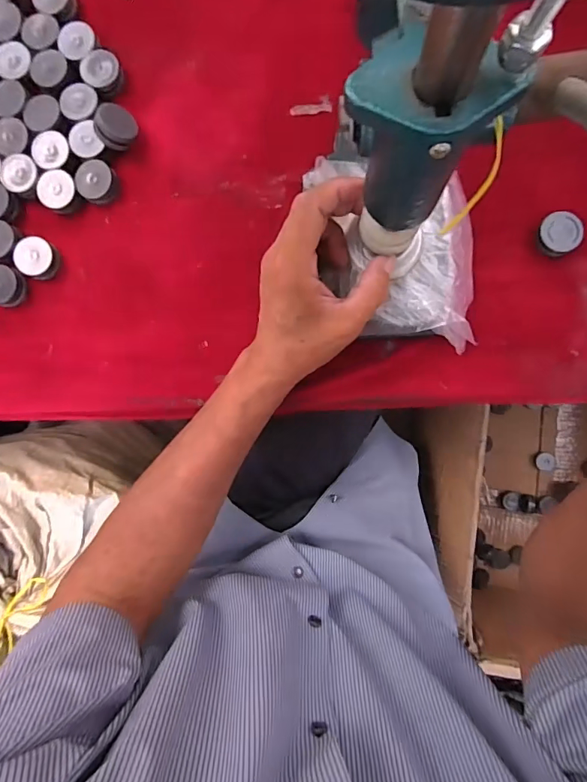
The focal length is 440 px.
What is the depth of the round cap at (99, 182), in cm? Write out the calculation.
Endpoints: (96, 159), (96, 205)
Real size ≈ 4.1 cm
Size in pixels = 205 - 159 = 46 px
Distance from the camera = focal length · real size / size in pixels = 440 · 4.1 / 46 = 39.2 cm
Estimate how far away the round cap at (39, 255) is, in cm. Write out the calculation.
Endpoints: (12, 257), (60, 257)
Real size ≈ 4.2 cm
Size in pixels = 60 - 12 = 48 px
Distance from the camera = focal length · real size / size in pixels = 440 · 4.2 / 48 = 38.5 cm
